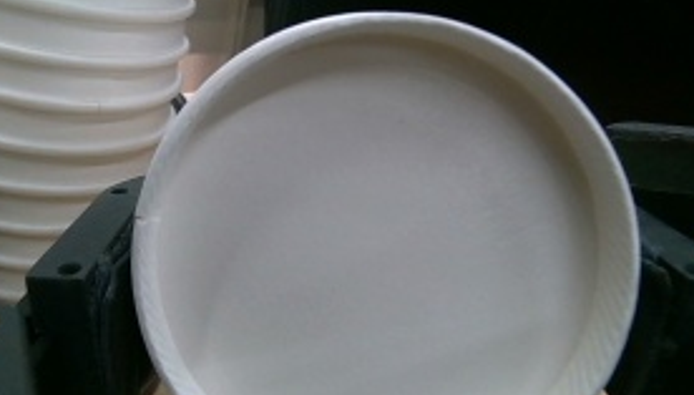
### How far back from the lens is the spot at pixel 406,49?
~7.5 cm

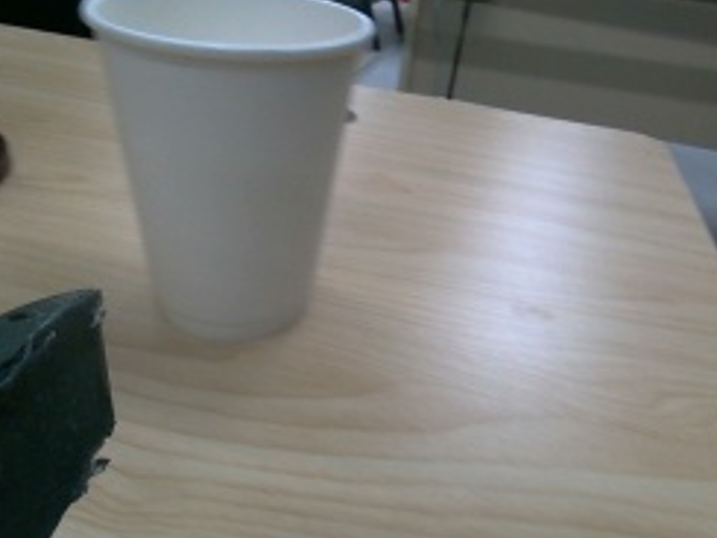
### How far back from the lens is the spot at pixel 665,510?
~19.0 cm

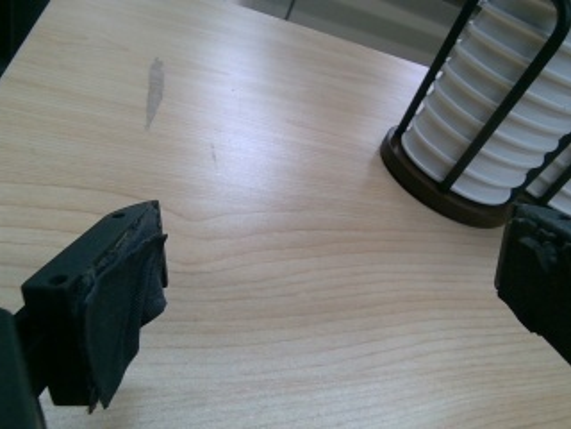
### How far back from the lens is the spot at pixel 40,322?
~6.3 cm

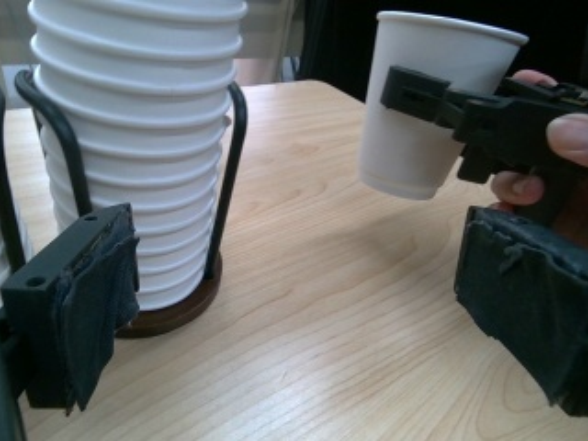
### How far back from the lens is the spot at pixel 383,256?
~32.4 cm

